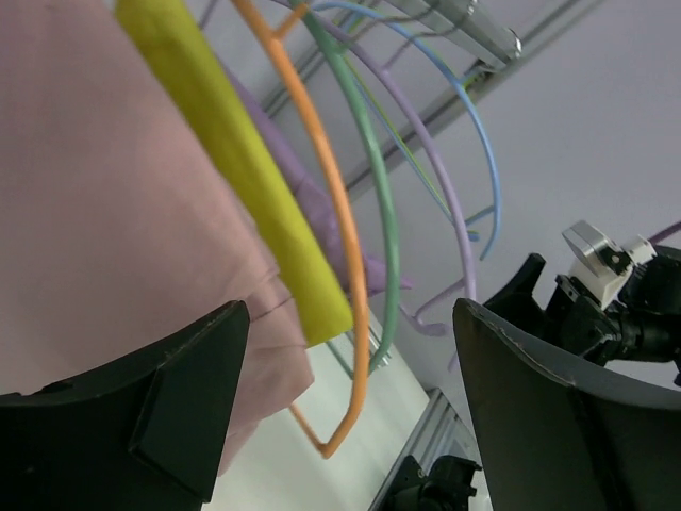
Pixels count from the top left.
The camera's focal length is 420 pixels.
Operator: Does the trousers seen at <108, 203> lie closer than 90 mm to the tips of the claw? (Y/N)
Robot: N
